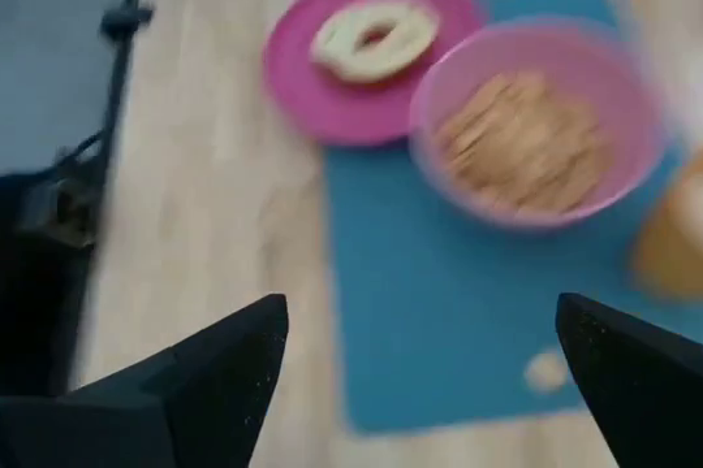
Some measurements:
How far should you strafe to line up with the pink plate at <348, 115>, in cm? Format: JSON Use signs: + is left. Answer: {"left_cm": 4.5}
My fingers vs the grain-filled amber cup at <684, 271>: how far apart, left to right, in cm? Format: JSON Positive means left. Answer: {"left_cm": -14.9}
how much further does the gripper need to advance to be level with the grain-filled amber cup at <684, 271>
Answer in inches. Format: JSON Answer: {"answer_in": 4.3}
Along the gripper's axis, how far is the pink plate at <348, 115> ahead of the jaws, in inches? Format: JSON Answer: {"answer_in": 11.0}
